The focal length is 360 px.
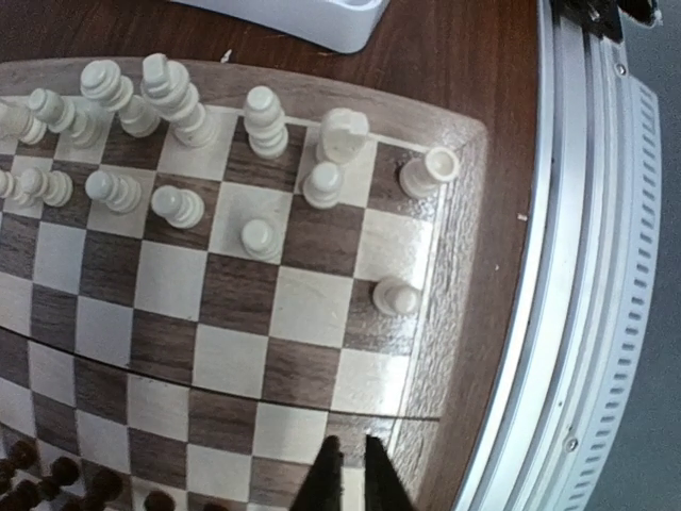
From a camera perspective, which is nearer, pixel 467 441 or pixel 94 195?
pixel 94 195

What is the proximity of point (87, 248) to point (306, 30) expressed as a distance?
14.9 cm

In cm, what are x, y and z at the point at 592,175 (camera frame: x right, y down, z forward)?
(15.6, -5.9, 19.1)

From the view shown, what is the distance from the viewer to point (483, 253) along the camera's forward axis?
0.596ft

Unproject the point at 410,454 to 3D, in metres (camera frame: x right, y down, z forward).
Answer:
(0.028, 0.089, 0.152)

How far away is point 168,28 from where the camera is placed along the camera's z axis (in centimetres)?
15.5

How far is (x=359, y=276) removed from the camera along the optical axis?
147 millimetres

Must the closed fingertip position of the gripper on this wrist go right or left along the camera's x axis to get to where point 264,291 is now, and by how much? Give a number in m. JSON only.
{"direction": "left", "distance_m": 0.036}

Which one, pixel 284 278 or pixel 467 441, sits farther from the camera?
pixel 467 441

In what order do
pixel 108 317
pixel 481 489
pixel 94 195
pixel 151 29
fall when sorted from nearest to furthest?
pixel 94 195 < pixel 108 317 < pixel 151 29 < pixel 481 489

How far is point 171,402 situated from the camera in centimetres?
13.7

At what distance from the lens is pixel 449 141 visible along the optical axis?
0.152m

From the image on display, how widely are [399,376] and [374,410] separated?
1.9 cm

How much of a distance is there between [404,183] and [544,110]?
0.123 metres

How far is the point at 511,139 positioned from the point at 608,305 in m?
0.125

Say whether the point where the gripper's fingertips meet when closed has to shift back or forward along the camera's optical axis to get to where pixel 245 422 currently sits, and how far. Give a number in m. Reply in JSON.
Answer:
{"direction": "forward", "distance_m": 0.049}

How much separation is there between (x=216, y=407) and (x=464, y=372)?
0.127 m

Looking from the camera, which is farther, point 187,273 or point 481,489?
point 481,489

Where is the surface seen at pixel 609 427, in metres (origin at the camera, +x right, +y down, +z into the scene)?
(0.190, 0.119, 0.198)

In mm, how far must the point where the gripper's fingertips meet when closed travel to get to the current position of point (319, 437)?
60

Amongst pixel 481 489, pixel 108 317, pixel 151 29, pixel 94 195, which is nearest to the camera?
pixel 94 195

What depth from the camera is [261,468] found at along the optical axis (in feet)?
0.470

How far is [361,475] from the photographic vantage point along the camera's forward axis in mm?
149

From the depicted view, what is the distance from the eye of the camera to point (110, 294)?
13.2cm

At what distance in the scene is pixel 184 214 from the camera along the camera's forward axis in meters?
0.126

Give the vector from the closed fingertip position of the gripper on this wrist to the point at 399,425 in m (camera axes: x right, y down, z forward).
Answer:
(0.021, 0.019, 0.058)

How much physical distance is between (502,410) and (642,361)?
13.0 cm
